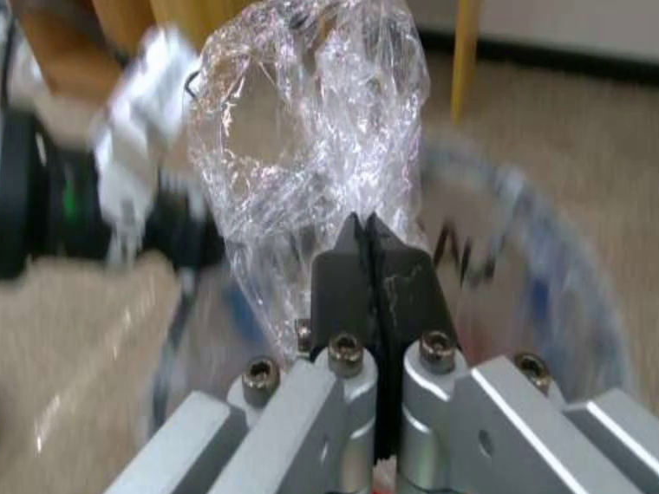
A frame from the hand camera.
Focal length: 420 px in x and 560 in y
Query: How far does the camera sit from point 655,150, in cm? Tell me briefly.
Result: Point 655,150 has a depth from the camera of 88.0 cm.
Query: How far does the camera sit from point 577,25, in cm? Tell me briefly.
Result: Point 577,25 has a depth from the camera of 98.1 cm.
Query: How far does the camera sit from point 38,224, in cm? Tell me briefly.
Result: Point 38,224 has a depth from the camera of 19.3 cm.
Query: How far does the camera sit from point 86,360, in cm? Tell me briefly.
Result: Point 86,360 has a depth from the camera of 79.6 cm.
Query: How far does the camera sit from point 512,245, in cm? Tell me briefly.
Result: Point 512,245 has a depth from the camera of 24.3 cm.
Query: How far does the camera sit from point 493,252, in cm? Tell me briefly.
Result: Point 493,252 has a depth from the camera of 25.2 cm.
